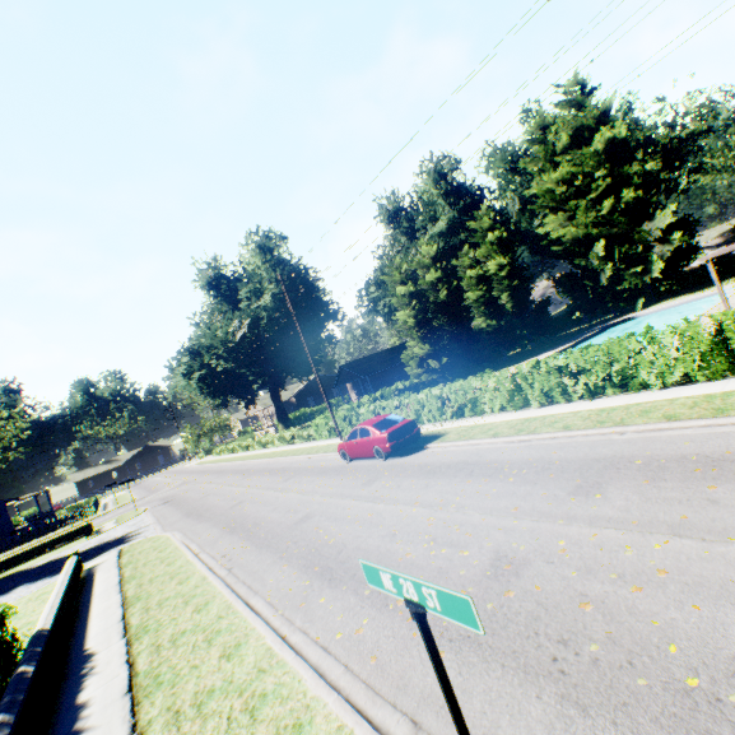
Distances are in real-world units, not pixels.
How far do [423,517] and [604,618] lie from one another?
16.7 ft

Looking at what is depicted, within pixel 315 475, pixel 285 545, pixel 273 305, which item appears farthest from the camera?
pixel 273 305

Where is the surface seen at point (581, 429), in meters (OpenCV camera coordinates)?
(5.85, 1.70, 11.17)

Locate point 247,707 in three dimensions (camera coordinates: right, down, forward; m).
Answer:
(-1.55, 4.40, 5.34)

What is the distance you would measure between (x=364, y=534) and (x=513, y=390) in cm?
907

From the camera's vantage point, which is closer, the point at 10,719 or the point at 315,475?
the point at 10,719

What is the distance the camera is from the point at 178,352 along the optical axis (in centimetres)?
4661

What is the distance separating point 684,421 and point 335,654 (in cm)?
871

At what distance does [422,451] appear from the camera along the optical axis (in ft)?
53.1

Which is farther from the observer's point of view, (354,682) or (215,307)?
(215,307)

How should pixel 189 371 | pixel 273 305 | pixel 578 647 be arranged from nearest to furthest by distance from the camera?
pixel 578 647
pixel 273 305
pixel 189 371

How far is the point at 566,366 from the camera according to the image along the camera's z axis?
14.3 metres

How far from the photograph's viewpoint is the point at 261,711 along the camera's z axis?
204 inches

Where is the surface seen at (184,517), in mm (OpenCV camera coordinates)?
(-9541, 7805, 21335)

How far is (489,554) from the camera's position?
694 centimetres

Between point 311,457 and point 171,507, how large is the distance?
1005cm

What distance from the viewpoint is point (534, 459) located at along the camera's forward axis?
34.9 ft

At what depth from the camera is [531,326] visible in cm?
4326

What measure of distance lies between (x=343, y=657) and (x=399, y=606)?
1.12m

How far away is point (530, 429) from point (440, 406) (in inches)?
282

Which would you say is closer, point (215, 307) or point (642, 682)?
point (642, 682)

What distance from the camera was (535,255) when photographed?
229 ft

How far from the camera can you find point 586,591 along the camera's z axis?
206 inches
